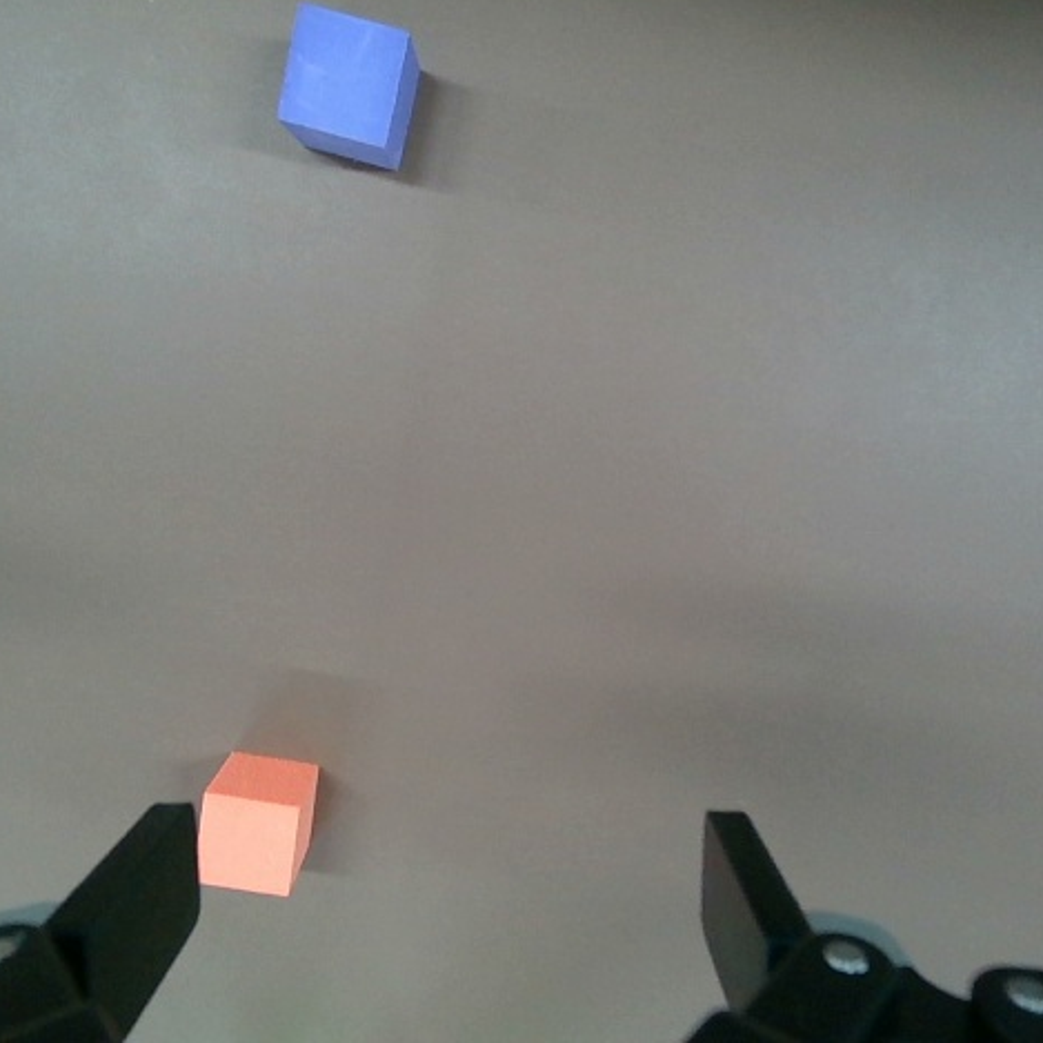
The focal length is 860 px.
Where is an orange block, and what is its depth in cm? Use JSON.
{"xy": [254, 826], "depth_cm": 53.2}
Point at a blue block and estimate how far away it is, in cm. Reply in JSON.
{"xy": [354, 70], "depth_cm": 45.1}
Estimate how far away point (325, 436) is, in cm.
54.7
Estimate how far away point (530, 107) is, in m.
0.51
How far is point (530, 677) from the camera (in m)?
0.58
